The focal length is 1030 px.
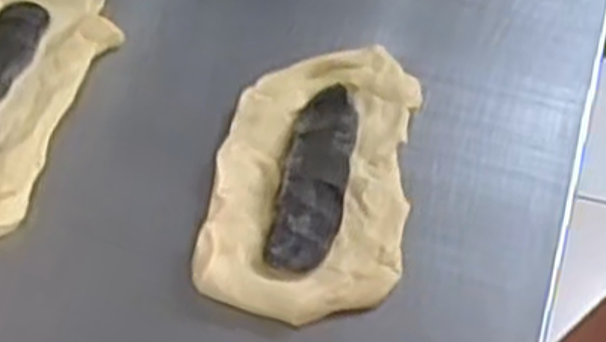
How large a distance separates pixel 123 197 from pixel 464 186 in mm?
216

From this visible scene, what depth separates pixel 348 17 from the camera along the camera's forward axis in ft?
2.33

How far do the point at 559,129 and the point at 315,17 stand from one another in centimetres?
18.5

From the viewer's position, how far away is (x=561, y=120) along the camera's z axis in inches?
26.14

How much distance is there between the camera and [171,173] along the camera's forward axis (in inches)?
26.08

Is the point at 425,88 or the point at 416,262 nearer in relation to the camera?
the point at 416,262

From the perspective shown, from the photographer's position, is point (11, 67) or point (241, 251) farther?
point (11, 67)

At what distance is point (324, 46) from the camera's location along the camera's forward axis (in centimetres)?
71.1

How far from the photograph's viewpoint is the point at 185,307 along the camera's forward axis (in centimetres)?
60.9

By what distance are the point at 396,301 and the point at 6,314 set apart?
0.762ft

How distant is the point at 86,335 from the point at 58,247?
0.209 feet

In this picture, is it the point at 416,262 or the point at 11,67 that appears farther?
the point at 11,67

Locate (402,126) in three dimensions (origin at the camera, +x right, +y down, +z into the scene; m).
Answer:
(0.062, -0.028, 0.641)

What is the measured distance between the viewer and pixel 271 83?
667mm

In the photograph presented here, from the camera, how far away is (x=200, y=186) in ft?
2.14

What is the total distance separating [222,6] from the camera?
73.2cm

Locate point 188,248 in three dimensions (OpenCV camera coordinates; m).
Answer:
(-0.070, 0.047, 0.626)

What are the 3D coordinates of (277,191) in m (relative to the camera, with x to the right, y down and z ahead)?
(-0.016, 0.012, 0.623)

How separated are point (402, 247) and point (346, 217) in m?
0.04

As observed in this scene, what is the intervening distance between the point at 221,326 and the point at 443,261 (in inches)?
5.37

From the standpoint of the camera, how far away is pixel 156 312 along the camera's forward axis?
61.2 cm
